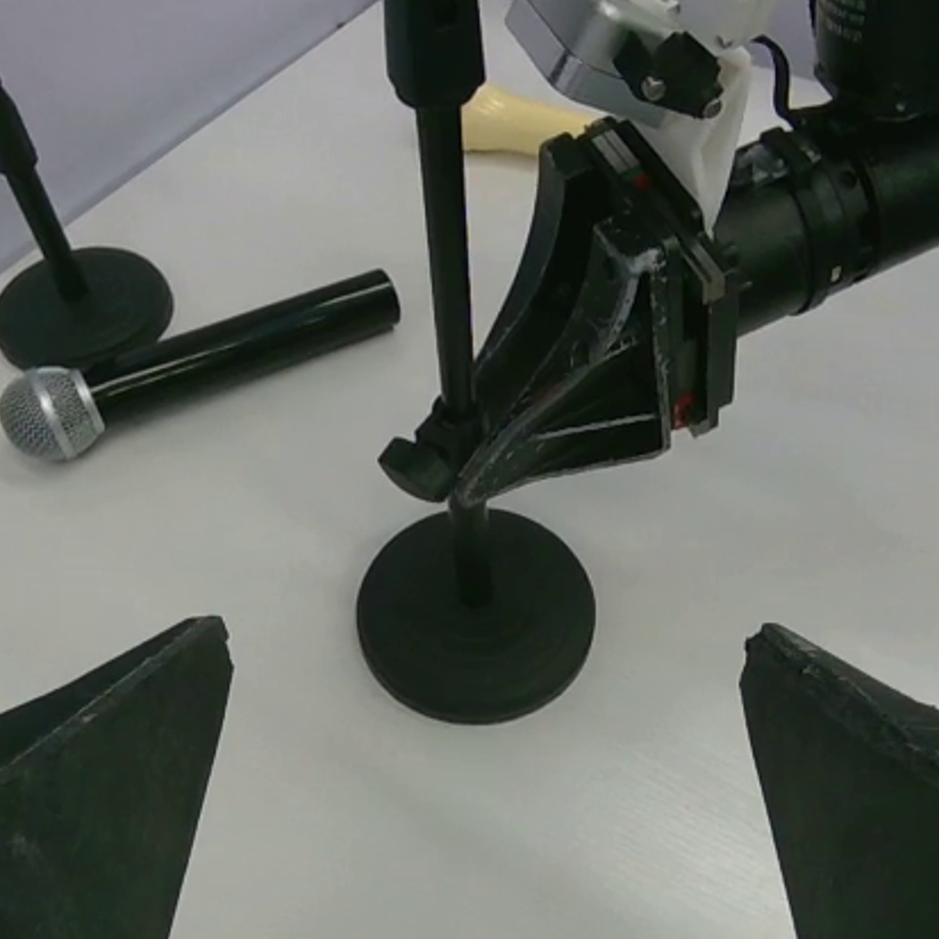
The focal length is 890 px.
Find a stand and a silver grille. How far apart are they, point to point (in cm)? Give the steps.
Stand: pixel (474, 610), depth ≈ 42.2 cm
Silver grille: pixel (48, 417), depth ≈ 46.0 cm
Difference in the image plane ≈ 24.2 cm
Depth difference = 46.0 - 42.2 = 3.8 cm
Straight-line distance = √(difference in the image plane² + depth difference²) = √(24.2² + 3.8²) = 24.5 cm
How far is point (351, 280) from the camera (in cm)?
53.0
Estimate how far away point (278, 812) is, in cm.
38.1
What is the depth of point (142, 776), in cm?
11.4
